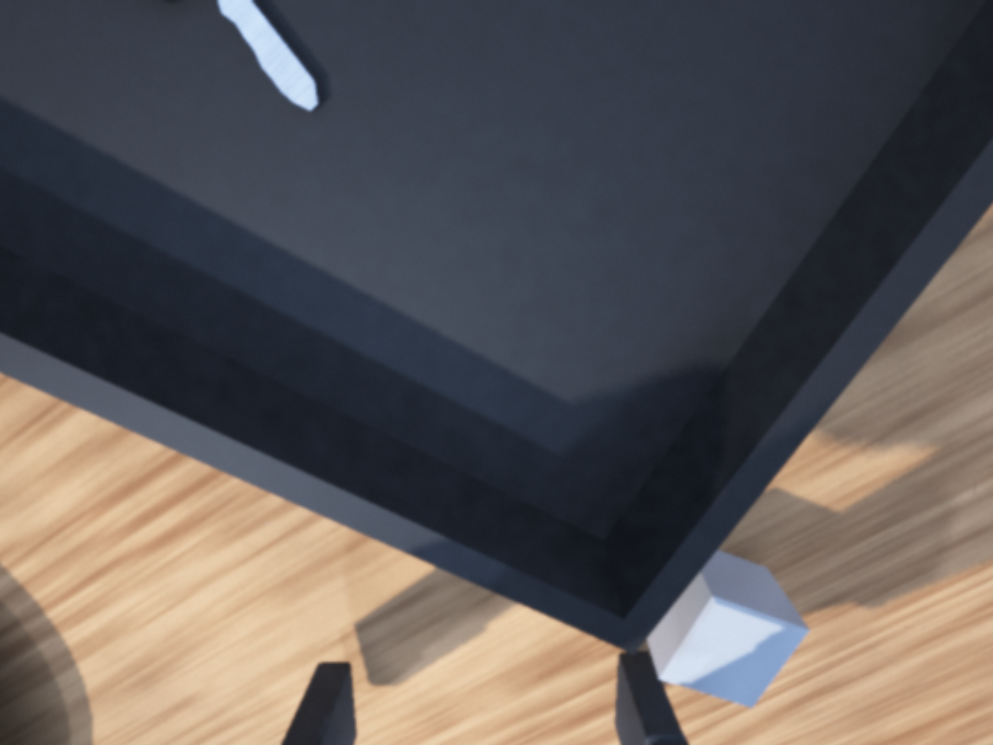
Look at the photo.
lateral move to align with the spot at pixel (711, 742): right: 71mm
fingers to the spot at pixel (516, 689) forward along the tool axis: 9mm
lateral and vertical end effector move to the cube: right: 57mm, then up: 34mm
